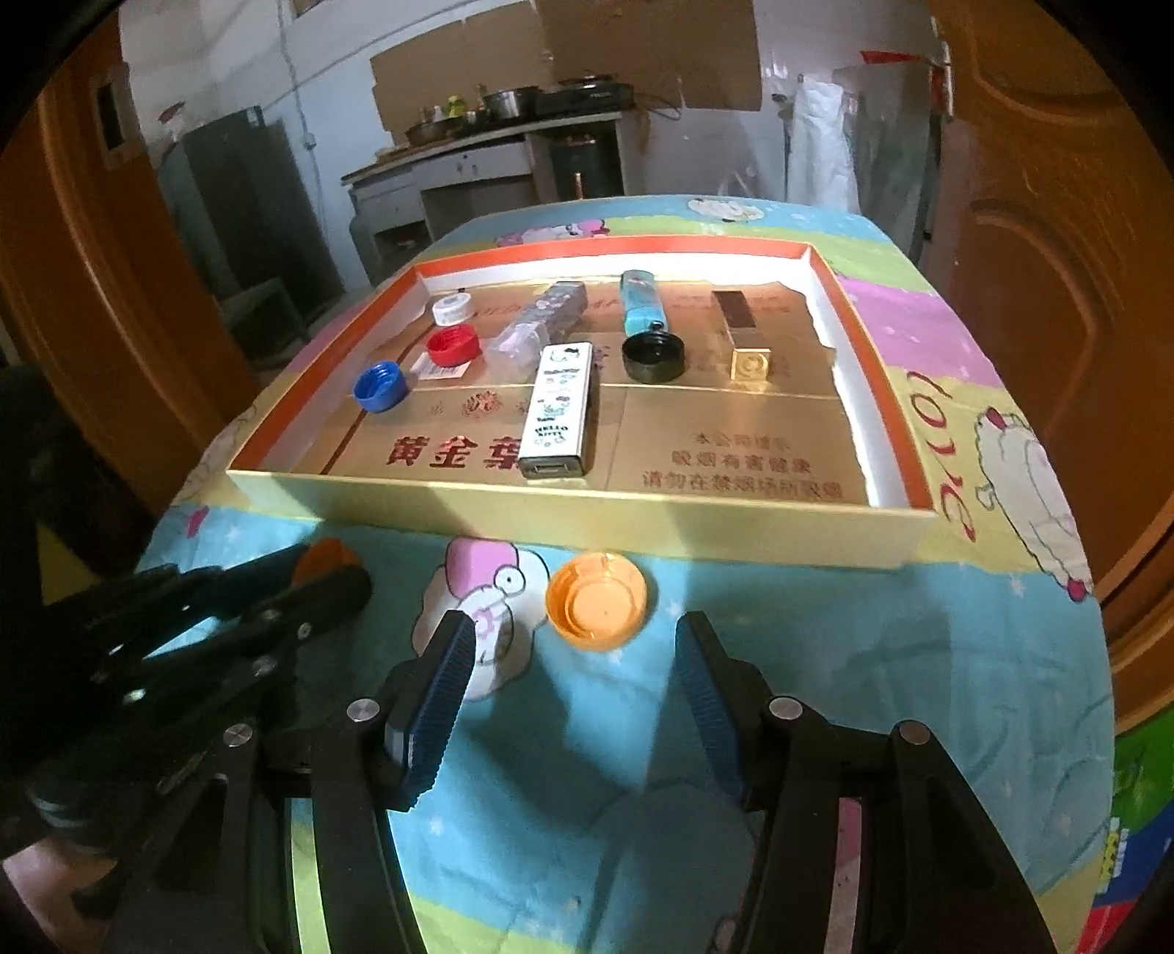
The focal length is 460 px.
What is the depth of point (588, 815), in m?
0.101
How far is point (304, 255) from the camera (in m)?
2.074
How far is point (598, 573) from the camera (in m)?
0.141
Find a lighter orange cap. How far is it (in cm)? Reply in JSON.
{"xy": [596, 600], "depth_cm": 13.7}
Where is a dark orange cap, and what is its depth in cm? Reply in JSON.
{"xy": [323, 555], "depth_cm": 15.4}
